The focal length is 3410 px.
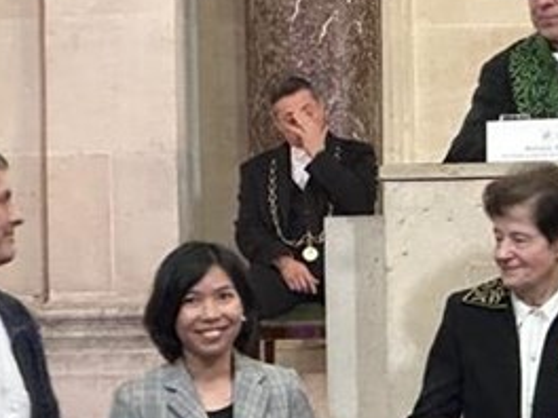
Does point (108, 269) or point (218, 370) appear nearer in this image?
point (218, 370)

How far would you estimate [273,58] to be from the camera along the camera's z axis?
12094 millimetres

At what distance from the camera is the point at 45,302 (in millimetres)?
11771

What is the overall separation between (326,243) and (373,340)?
0.30 meters

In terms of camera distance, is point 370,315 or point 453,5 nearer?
point 370,315

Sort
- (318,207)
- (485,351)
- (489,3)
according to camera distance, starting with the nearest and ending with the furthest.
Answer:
(485,351), (318,207), (489,3)

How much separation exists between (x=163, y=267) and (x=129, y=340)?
398cm

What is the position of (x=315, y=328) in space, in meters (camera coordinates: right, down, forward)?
(0.11, 0.37, 10.48)

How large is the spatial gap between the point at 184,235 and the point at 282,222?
126 centimetres

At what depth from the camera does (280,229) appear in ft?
35.1

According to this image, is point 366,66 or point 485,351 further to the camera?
point 366,66

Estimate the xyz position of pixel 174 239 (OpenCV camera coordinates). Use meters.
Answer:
(-0.36, 0.11, 11.81)

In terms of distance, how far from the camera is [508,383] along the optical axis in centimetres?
761

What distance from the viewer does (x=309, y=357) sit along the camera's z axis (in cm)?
1123

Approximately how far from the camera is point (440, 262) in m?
8.52

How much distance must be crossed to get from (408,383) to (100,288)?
3364 millimetres

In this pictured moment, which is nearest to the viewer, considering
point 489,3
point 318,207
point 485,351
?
point 485,351

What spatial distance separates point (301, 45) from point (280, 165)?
4.63 ft

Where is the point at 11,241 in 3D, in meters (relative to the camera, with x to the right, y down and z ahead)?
(-0.59, 0.07, 7.59)

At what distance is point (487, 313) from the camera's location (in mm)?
7677

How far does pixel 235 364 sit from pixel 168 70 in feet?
13.7

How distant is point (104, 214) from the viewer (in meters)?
11.8

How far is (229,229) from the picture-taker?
1237cm
